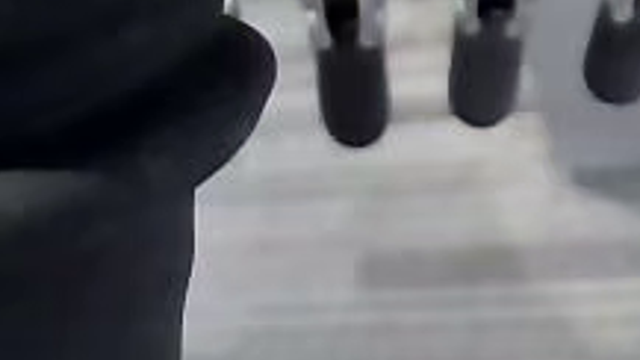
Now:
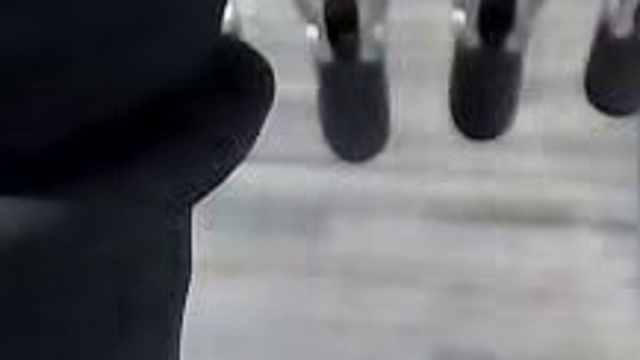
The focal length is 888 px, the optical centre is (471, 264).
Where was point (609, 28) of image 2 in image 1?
on the gripper
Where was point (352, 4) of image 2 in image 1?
on the gripper
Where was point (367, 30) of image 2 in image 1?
on the gripper
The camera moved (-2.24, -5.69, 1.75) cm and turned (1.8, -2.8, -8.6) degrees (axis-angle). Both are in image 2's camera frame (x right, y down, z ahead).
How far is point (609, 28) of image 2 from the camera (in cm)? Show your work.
Same point in image 1: it moves with the camera, so can't triangulate
Depth ≈ 15.0 cm
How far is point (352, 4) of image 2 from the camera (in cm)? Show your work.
Same point in image 1: it moves with the camera, so can't triangulate
Depth ≈ 12.9 cm
